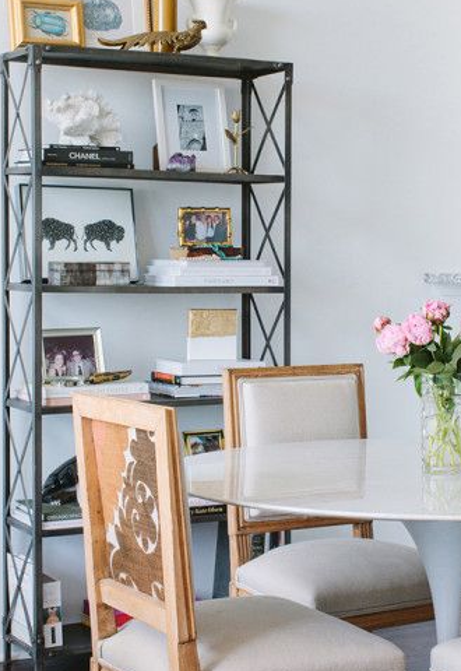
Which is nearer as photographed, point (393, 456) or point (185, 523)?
point (185, 523)

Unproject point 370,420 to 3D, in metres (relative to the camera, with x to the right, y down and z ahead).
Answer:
(0.47, 0.28, 4.48)

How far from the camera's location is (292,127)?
431 cm

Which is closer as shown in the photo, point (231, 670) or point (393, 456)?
point (231, 670)

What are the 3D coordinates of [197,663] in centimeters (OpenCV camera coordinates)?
(-5, 55, 226)

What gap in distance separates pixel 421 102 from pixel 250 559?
194 cm

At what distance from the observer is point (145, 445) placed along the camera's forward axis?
233 cm

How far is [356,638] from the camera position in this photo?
243cm

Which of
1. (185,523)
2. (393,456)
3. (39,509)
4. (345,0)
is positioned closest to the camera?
(185,523)

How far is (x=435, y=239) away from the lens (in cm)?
459

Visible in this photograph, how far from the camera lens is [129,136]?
13.3 feet

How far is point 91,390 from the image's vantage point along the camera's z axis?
373 cm

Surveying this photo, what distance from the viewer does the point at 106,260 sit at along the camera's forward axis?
12.8 feet

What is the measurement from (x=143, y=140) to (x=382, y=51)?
92cm

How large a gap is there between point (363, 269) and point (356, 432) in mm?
1147

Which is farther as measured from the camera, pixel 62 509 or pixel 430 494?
pixel 62 509

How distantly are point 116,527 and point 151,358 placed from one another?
1632 mm

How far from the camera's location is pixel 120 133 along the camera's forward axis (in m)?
4.00

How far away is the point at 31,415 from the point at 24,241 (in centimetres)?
49

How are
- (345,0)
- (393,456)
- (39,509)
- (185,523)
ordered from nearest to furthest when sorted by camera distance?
(185,523) → (393,456) → (39,509) → (345,0)

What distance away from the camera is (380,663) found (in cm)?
240

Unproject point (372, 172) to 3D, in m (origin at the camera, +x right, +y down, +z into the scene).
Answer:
(0.47, -0.54, 4.45)

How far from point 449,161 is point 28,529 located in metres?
1.94
